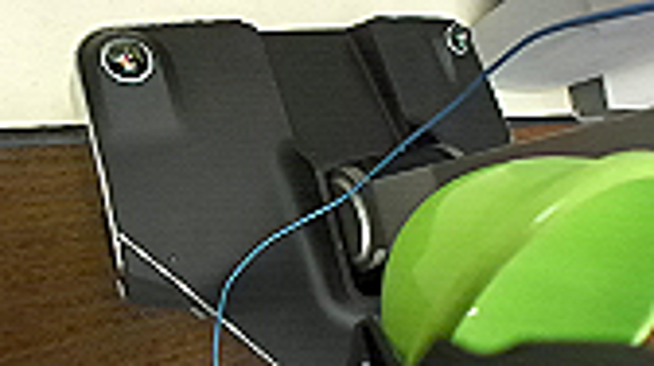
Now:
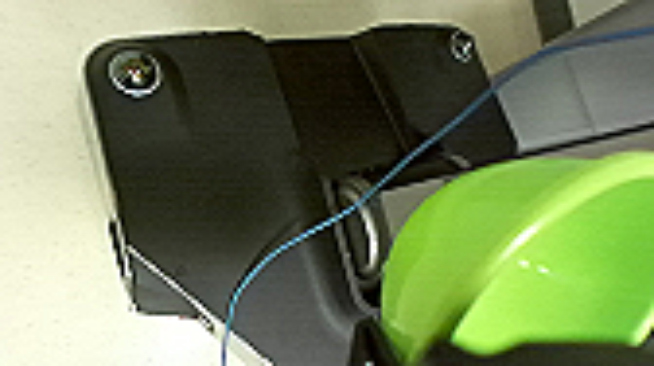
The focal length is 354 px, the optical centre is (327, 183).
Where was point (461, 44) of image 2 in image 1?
[457, 37]
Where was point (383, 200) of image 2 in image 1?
[375, 189]
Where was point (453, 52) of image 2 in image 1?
[449, 44]
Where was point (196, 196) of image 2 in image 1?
[189, 184]
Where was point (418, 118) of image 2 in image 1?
[412, 109]
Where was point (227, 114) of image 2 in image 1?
[220, 103]
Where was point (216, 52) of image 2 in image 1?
[209, 40]
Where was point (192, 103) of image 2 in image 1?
[185, 91]
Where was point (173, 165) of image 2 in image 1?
[165, 153]
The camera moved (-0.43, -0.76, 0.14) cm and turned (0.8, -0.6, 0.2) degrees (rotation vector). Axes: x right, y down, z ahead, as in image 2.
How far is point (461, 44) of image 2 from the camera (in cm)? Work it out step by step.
In image 1: (457, 37)
Lens distortion: small
Corrected for the turn = (457, 37) rotated by (-0.8, 0.6, -0.2) degrees = (460, 42)
Shift in y = 42 - 44 = -2 px, too small to triangulate
Estimated depth ≈ 64.3 cm
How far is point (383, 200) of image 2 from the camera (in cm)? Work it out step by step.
In image 1: (375, 189)
Lens distortion: small
Corrected for the turn = (375, 189) rotated by (-0.8, 0.6, -0.2) degrees = (379, 194)
Shift in y = 194 - 200 = -6 px, too small to triangulate
Estimated depth ≈ 36.9 cm
